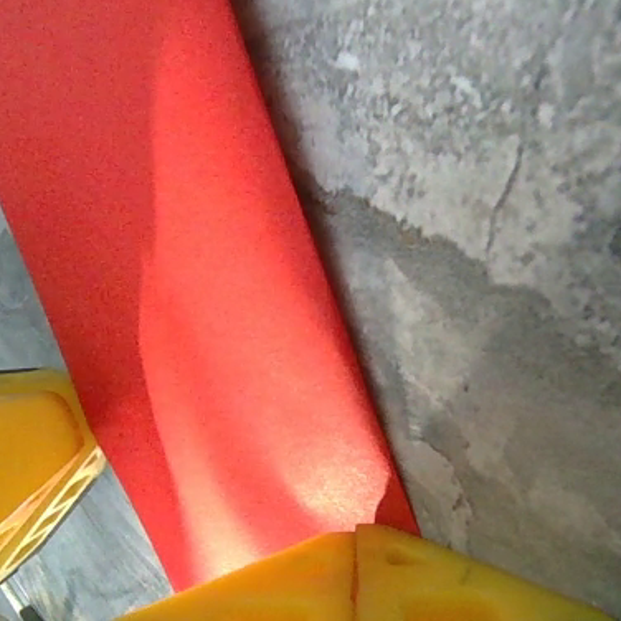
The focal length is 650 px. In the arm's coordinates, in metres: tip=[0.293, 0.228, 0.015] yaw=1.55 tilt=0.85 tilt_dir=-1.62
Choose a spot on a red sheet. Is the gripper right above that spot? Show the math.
Red sheet: pixel (83, 33)
Where the gripper would land: (370, 551)
Error right in the image ≈ -0.052 m
Error up in the image ≈ 0.071 m
Image right, in the arm's axes = (cos(yaw), sin(yaw)) = (cos(1.55), sin(1.55)) = (0.021, 1.000)
Image up, in the arm's axes = (-sin(yaw), cos(yaw)) = (-1.000, 0.021)
Move = error right * image right + error up * image up = -0.052 * (0.021, 1.000) + 0.071 * (-1.000, 0.021) = (-0.072, -0.051) m
New position = tip + move = (0.293, 0.228) + (-0.072, -0.051) = (0.221, 0.177) m
Distance to move = sqrt((-0.072)^2 + (-0.051)^2) = 0.088 m
Lined up (within 0.02 m)? 0.088 >= 0.02, so no
